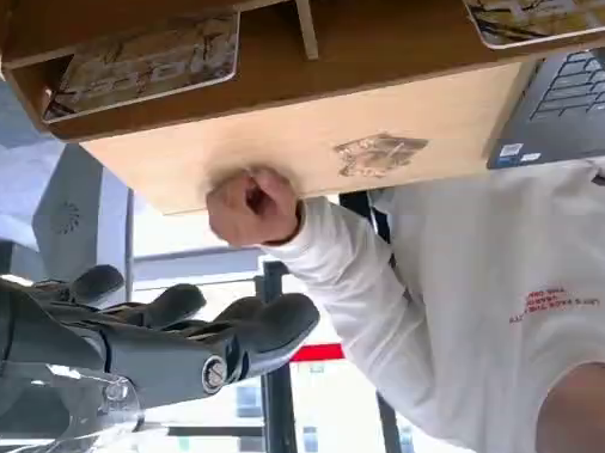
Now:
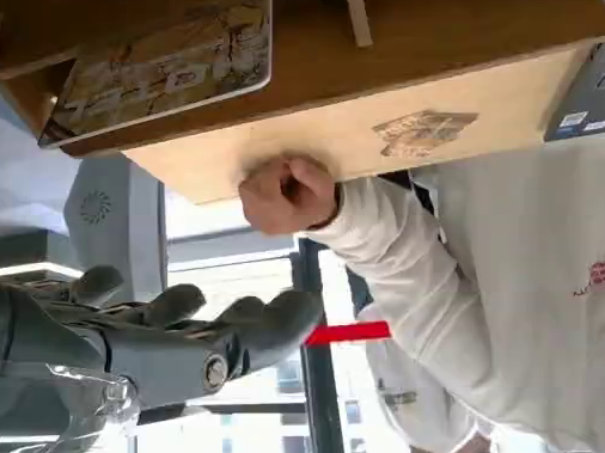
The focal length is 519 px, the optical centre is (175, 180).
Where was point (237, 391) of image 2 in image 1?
[196, 414]
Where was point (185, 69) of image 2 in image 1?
[168, 65]
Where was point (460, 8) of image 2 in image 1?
[390, 33]
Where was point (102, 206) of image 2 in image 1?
[71, 217]
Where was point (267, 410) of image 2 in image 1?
[225, 433]
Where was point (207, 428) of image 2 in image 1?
[164, 450]
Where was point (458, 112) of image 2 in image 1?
[410, 138]
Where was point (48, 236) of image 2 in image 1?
[13, 248]
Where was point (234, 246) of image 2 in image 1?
[198, 267]
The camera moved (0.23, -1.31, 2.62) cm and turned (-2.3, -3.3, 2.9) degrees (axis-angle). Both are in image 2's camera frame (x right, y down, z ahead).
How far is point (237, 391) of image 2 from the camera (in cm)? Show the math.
Match in image 1: (196, 414)
Lens distortion: small
Without the rotation = (196, 414) rotated by (2.3, 3.3, -2.9) degrees = (237, 388)
Parallax in y = 388 - 391 = -3 px, too small to triangulate
Depth by eye ~ 395.4 cm
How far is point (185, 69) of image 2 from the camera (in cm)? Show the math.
Match in image 1: (168, 65)
Lens distortion: small
Without the rotation = (168, 65) rotated by (2.3, 3.3, -2.9) degrees = (192, 43)
Parallax in y = 43 - 69 = -26 px
Pixels from centre = 43 - 180 = -137 px
Depth = (focal length * move down - pixels from centre * move ahead) / parallax = (519 * (-1.31) - (-137) * 2.62) / (-26) = (-679.89 - (-358.94)) / (-26) = -320.95 / (-26) = 12.3 cm
